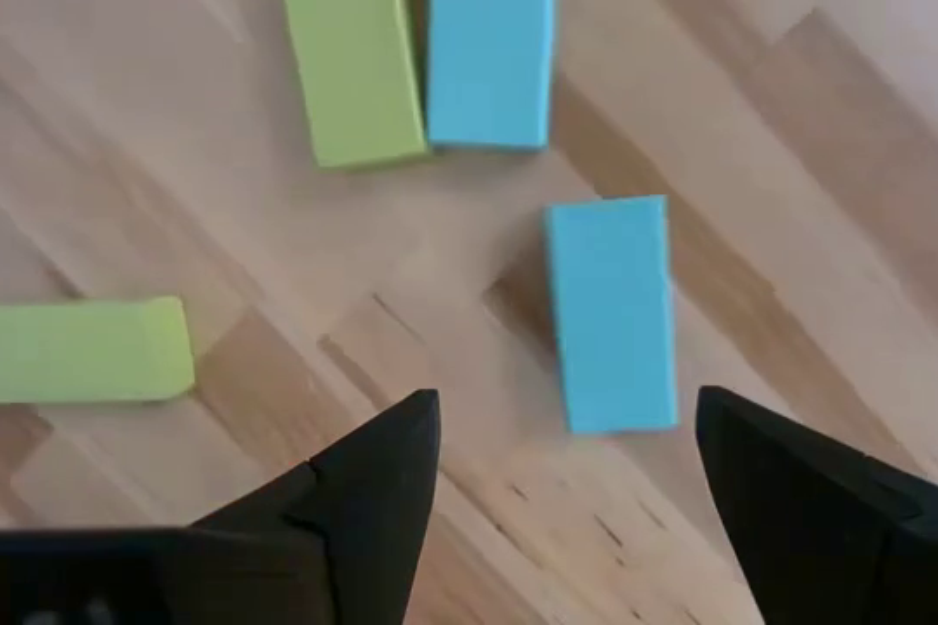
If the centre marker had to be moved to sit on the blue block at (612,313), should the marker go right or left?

right

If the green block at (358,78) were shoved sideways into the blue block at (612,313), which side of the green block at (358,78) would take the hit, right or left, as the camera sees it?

right

